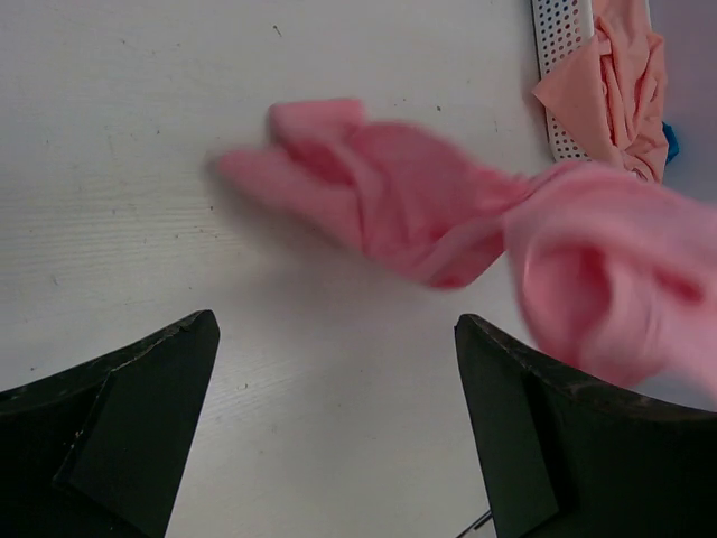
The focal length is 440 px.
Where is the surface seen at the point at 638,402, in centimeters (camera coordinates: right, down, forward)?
(4.9, 2.2, 7.4)

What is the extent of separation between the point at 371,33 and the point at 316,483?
1.393ft

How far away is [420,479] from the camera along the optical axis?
457mm

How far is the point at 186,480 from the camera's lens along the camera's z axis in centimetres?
30.9

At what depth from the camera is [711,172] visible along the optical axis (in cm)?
66.8

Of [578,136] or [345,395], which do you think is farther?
[578,136]

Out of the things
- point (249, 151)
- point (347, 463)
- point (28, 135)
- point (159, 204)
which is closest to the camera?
point (28, 135)

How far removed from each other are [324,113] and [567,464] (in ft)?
1.171

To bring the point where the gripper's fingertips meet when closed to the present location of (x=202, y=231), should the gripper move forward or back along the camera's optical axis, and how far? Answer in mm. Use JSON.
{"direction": "forward", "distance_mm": 172}

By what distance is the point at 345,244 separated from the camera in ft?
1.323

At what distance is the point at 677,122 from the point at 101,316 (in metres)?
0.837

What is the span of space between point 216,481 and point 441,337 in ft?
0.885

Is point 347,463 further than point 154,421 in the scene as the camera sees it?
Yes

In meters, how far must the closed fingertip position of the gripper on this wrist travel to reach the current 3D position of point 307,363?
0.235

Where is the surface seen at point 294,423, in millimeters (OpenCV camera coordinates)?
(-47, 124, 365)

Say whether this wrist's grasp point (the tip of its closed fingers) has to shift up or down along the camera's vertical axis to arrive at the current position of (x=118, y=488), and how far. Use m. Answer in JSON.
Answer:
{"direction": "down", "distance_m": 0.028}

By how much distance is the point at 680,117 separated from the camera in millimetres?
687

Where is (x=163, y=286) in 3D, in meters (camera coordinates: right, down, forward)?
(-0.129, 0.009, 0.303)

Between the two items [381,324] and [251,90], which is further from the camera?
[381,324]

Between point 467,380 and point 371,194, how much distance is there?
0.743ft

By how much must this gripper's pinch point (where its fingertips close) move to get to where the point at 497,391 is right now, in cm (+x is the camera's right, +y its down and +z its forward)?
(4.1, 1.2, -4.2)

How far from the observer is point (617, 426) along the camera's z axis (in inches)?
2.33

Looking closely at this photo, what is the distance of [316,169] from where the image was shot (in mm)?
359

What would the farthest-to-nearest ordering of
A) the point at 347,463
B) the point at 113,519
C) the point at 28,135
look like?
the point at 347,463 > the point at 28,135 > the point at 113,519

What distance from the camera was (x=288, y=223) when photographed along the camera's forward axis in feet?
1.203

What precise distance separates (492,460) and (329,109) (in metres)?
0.339

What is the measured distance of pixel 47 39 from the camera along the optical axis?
0.265 m
